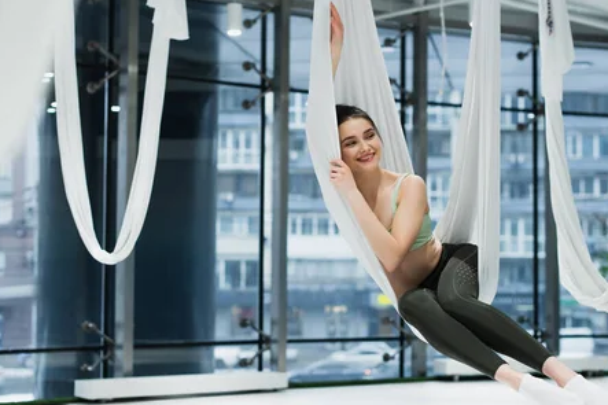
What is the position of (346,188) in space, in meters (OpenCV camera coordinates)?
(0.17, -0.06, 4.59)

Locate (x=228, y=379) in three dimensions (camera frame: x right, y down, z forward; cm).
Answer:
(-65, 153, 977)

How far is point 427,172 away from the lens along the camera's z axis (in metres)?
11.4

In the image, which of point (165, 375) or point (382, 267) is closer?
point (382, 267)

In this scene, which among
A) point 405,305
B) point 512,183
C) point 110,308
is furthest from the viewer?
point 512,183

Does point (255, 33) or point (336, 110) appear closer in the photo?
point (336, 110)

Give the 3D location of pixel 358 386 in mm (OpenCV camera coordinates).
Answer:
(513, 1719, 10572)

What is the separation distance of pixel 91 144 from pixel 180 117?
0.89m

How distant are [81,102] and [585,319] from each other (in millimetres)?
5870

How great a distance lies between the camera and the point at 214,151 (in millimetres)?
10321

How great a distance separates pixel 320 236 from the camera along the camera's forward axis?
10952mm

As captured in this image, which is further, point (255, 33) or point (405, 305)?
point (255, 33)

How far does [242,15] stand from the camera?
10420 millimetres

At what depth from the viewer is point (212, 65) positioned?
1034 centimetres

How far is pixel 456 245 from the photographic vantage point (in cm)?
478

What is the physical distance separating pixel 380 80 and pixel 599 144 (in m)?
7.59

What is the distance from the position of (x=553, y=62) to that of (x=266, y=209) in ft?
12.7

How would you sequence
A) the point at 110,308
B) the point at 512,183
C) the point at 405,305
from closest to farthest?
the point at 405,305, the point at 110,308, the point at 512,183

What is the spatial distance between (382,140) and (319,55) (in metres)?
0.57

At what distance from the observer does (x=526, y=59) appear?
12.0 metres

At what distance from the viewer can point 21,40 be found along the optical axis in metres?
2.25

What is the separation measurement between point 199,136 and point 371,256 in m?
5.80

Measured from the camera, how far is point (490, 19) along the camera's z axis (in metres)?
4.97
